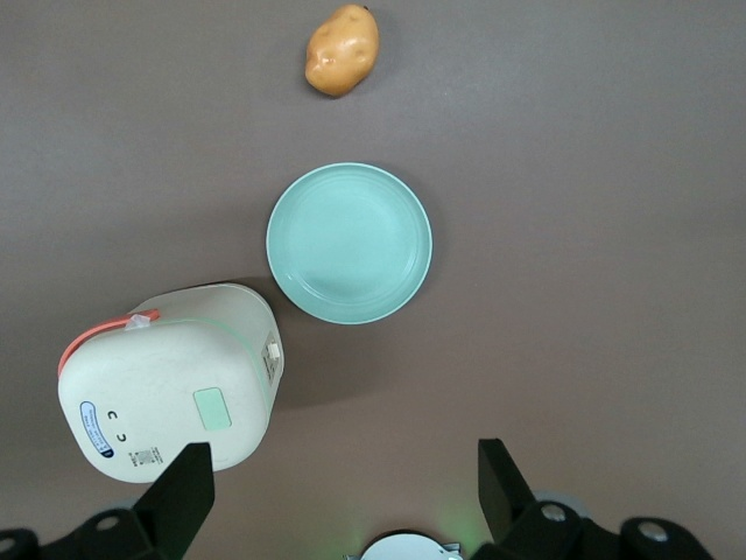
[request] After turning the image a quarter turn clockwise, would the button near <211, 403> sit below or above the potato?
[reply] Above.
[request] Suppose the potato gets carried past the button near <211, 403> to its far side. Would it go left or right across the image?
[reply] Left.
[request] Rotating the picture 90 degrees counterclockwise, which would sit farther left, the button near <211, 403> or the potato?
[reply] The potato.
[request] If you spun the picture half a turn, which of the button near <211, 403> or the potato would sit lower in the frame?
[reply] The potato.
